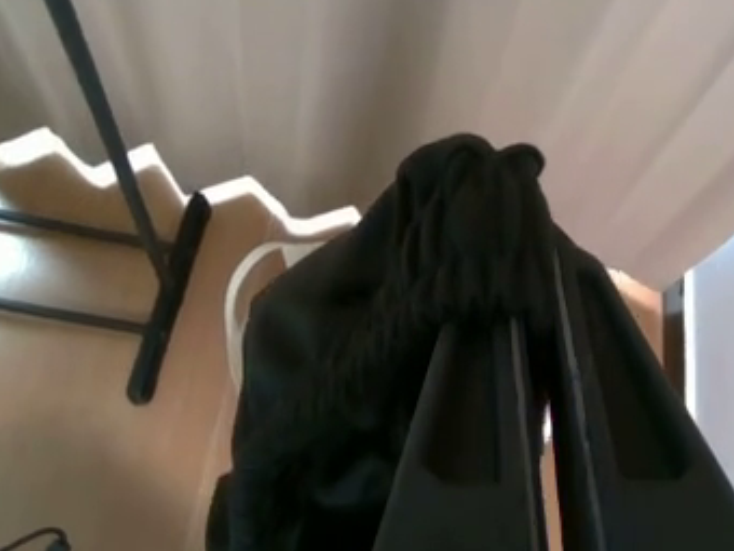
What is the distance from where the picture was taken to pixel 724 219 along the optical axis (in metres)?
1.169

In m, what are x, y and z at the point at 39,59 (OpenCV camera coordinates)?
(-0.481, -0.324, 1.138)

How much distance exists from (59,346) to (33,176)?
0.357 m

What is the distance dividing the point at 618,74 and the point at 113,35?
743 millimetres

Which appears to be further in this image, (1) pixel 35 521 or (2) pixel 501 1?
(1) pixel 35 521

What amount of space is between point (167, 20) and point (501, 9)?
47.6 centimetres

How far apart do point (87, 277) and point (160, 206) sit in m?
0.193

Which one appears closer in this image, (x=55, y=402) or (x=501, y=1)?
(x=501, y=1)

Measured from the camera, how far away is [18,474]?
3.991ft

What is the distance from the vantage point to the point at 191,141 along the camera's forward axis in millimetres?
1294

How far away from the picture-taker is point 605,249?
137.4 centimetres

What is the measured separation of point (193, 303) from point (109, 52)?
1.491 ft

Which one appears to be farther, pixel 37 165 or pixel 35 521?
pixel 37 165

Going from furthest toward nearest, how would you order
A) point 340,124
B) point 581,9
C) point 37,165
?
point 37,165 → point 340,124 → point 581,9

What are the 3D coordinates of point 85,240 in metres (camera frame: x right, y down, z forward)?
(-0.514, -0.064, 1.399)

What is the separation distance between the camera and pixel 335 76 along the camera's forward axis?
1.046 metres

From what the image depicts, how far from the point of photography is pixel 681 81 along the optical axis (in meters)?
0.915

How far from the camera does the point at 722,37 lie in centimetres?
83.2

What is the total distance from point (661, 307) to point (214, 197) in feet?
3.188

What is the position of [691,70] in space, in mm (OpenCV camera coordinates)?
(437, -277, 890)

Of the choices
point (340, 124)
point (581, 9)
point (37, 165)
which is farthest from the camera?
point (37, 165)

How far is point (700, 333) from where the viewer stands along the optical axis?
1290 millimetres

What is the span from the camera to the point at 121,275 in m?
1.378
